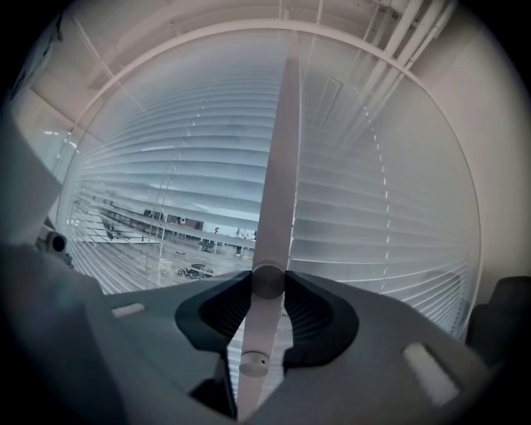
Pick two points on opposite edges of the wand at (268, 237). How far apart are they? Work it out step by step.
Real span ≈ 3.2 cm
Edge pixels: (256, 236), (291, 241)
Span in the image = √((291 − 256)² + (241 − 236)²) = 35 px
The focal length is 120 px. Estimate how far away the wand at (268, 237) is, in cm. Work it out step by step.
Distance from the camera = focal length × real span ÷ span in the image = 120 × 3.2 ÷ 35 = 11.0 cm
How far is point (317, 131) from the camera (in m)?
0.167
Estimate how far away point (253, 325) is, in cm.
9.9
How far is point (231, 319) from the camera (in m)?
0.078
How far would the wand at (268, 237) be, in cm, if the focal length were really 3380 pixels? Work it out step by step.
Distance from the camera = focal length × real span ÷ span in the image = 3380 × 3.2 ÷ 35 = 309.0 cm
